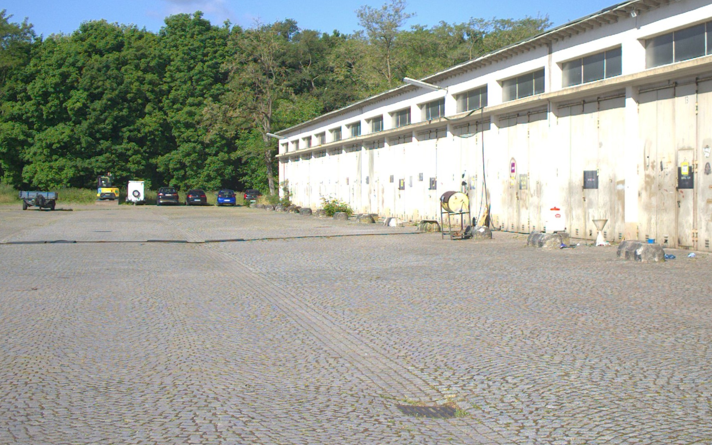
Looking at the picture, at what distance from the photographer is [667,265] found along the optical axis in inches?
954

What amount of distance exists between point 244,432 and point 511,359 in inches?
169

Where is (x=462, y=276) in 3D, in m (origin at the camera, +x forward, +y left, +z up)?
(22.24, -1.76, -0.88)

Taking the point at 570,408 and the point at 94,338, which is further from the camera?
the point at 94,338

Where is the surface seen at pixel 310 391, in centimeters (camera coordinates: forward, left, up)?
(1028, 35, -128)

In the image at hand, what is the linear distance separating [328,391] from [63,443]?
2920 mm

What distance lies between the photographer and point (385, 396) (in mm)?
10278

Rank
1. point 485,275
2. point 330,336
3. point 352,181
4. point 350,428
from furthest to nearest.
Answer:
point 352,181
point 485,275
point 330,336
point 350,428

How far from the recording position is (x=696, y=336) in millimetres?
13476

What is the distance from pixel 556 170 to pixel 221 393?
29.4 metres

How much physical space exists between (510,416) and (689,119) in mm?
20962

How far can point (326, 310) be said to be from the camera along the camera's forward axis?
17.2m

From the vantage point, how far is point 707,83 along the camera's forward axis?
28.3 meters

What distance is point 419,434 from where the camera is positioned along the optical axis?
8.71 meters

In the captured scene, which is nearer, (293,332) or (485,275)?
(293,332)

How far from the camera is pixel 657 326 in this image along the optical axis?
14.5 metres

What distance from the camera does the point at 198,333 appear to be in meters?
14.2

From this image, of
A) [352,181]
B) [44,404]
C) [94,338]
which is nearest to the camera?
[44,404]

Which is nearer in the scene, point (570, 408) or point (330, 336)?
point (570, 408)

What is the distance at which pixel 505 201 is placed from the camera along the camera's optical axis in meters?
43.4

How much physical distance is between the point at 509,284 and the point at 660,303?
356 centimetres

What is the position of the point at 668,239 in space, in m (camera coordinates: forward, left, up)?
(30.40, -7.06, -0.38)

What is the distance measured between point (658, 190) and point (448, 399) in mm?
21657
